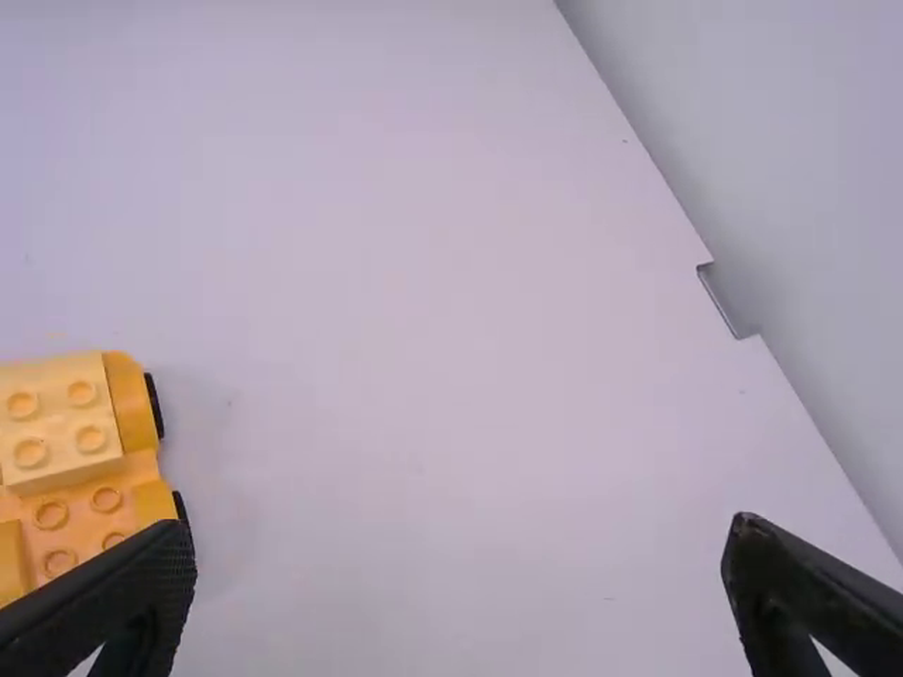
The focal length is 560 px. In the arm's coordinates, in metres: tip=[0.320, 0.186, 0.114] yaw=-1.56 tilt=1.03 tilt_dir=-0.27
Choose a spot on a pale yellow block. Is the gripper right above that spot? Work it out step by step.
Pale yellow block: pixel (58, 419)
Going straight down, the gripper lands at: (298, 608)
Gap right in the picture ≈ -0.090 m
Gap up in the picture ≈ 0.050 m
Picture right, in the arm's axes = (cos(yaw), sin(yaw)) = (cos(-1.56), sin(-1.56)) = (0.011, -1.000)
Picture up, in the arm's axes = (-sin(yaw), cos(yaw)) = (1.000, 0.011)
Move = gap right · picture right + gap up · picture up = -0.090 · (0.011, -1.000) + 0.050 · (1.000, 0.011) = (0.049, 0.091) m
New position = tip + move = (0.320, 0.186) + (0.049, 0.091) = (0.369, 0.277) m
Length of the move = √(0.049² + 0.091²) = 0.103 m
Lined up (within 0.02 m)? 0.103 ≥ 0.02, so no
